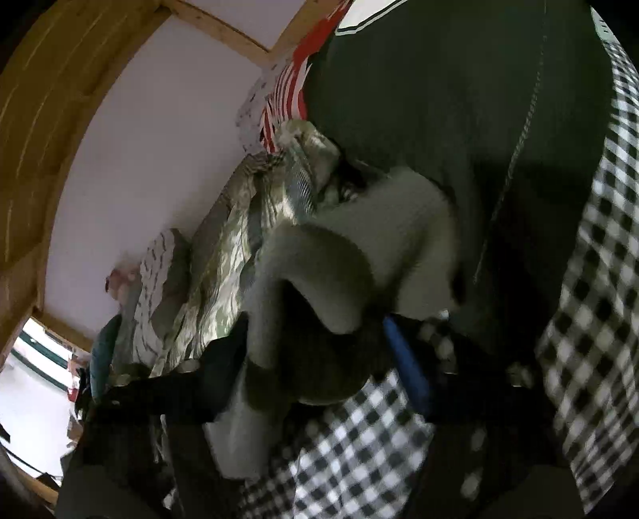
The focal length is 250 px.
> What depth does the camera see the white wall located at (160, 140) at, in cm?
88.5
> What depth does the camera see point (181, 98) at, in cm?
84.8
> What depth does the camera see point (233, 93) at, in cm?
93.4
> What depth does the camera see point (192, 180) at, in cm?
101.4
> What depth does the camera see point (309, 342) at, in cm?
11.2
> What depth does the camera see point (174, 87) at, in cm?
80.9
